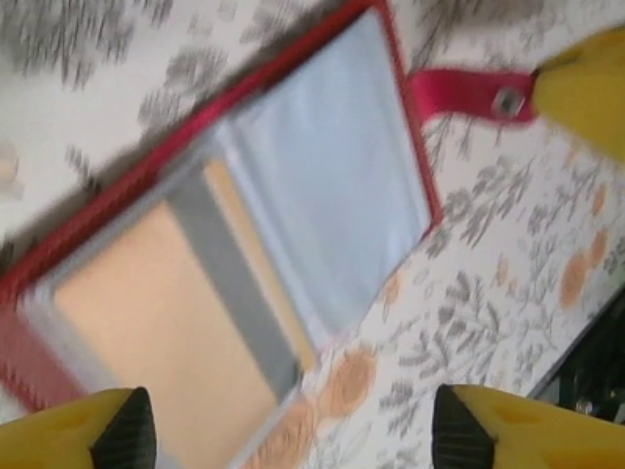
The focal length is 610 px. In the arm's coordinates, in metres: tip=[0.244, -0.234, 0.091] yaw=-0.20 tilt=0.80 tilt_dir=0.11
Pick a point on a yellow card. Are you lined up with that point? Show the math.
Yellow card: pixel (158, 314)
Where the gripper would land if it went straight down: (77, 287)
Gap right in the image ~ 0.021 m
Gap up in the image ~ -0.013 m
Image right, in the arm's axes = (cos(yaw), sin(yaw)) = (cos(-0.20), sin(-0.20)) = (0.980, -0.199)
Image up, in the arm's axes = (-sin(yaw), cos(yaw)) = (0.199, 0.980)
Move = gap right * image right + gap up * image up = 0.021 * (0.980, -0.199) + (-0.013) * (0.199, 0.980) = (0.018, -0.017) m
Goal = tip + move = (0.244, -0.234) + (0.018, -0.017) = (0.262, -0.251) m
Length of the move = sqrt(0.018**2 + (-0.017)**2) = 0.025 m
Lined up (within 0.02 m)? 0.025 >= 0.02, so no
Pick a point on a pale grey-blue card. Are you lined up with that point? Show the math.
Pale grey-blue card: pixel (332, 165)
Where the gripper would land if it went straight down: (77, 287)
Gap right in the image ~ 0.087 m
Gap up in the image ~ 0.018 m
Image right, in the arm's axes = (cos(yaw), sin(yaw)) = (cos(-0.20), sin(-0.20)) = (0.980, -0.199)
Image up, in the arm's axes = (-sin(yaw), cos(yaw)) = (0.199, 0.980)
Move = gap right * image right + gap up * image up = 0.087 * (0.980, -0.199) + 0.018 * (0.199, 0.980) = (0.089, 0.000) m
Goal = tip + move = (0.244, -0.234) + (0.089, 0.000) = (0.333, -0.234) m
Length of the move = sqrt(0.089**2 + 0.000**2) = 0.089 m
Lined up (within 0.02 m)? 0.089 >= 0.02, so no
